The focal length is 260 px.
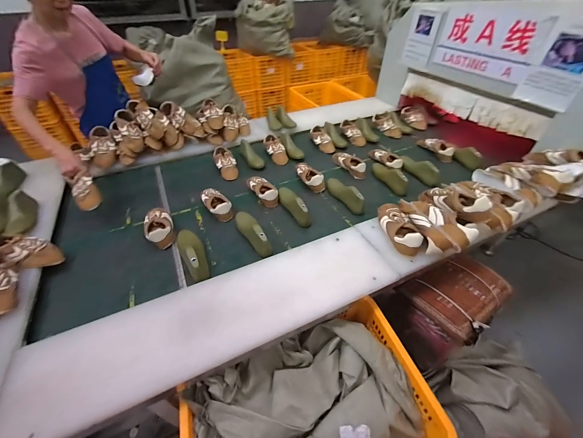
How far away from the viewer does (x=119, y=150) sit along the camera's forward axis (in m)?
1.25

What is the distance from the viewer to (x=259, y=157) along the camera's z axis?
52.75 inches

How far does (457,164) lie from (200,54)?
1.52m

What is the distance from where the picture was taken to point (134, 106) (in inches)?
49.29

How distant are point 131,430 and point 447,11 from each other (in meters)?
2.42

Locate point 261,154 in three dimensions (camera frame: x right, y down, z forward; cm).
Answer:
(-15.9, -33.5, 136.6)

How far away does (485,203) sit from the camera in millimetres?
806

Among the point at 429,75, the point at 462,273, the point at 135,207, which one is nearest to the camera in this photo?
the point at 462,273

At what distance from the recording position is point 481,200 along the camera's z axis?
0.81 meters

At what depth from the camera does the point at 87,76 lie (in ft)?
3.85

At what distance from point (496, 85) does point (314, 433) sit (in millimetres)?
1613

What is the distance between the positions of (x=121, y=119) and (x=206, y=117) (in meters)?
0.40

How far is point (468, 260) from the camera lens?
101.0 cm

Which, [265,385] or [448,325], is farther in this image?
[448,325]

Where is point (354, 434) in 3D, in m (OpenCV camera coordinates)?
(0.156, 0.529, 0.642)

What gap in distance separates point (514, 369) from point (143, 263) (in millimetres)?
1566

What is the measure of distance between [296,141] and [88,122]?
1052 mm

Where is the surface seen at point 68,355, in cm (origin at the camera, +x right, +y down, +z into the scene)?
(-53.3, 32.6, 62.3)

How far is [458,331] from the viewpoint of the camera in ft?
2.67

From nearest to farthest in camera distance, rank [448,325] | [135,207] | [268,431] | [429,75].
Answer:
[268,431] < [448,325] < [135,207] < [429,75]

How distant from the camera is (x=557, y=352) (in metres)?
1.34

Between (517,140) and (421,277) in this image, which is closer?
(421,277)
